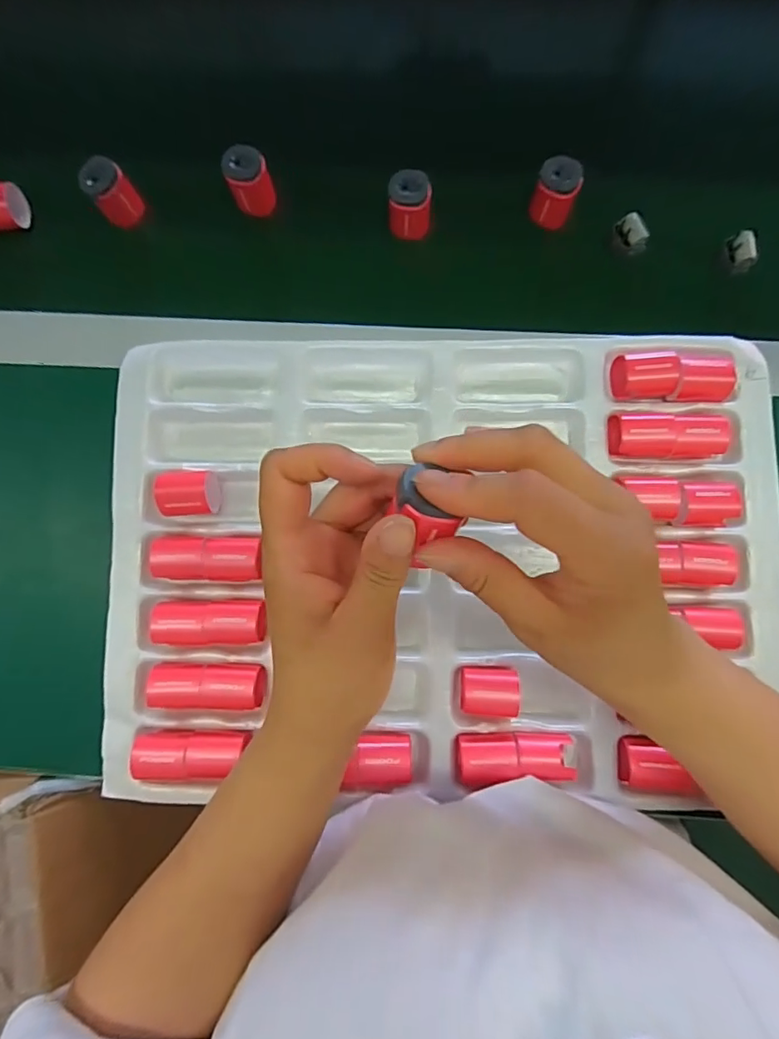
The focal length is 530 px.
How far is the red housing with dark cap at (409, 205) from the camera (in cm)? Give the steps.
Edges: (409, 169), (409, 241)
Physical size ≈ 5.4 cm
Size in the image = 241 - 169 = 72 px
Distance from the camera = focal length * physical size / size in the image = 530 * 5.4 / 72 = 39.8 cm
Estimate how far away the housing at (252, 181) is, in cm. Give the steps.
Edges: (236, 144), (263, 218)
Physical size ≈ 5.9 cm
Size in the image = sqrt((263 - 236)^2 + (218 - 144)^2) = 79 px
Distance from the camera = focal length * physical size / size in the image = 530 * 5.9 / 79 = 39.6 cm
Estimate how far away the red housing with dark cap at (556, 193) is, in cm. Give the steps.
Edges: (569, 156), (542, 228)
Physical size ≈ 5.7 cm
Size in the image = sqrt((569 - 542)^2 + (228 - 156)^2) = 77 px
Distance from the camera = focal length * physical size / size in the image = 530 * 5.7 / 77 = 39.2 cm
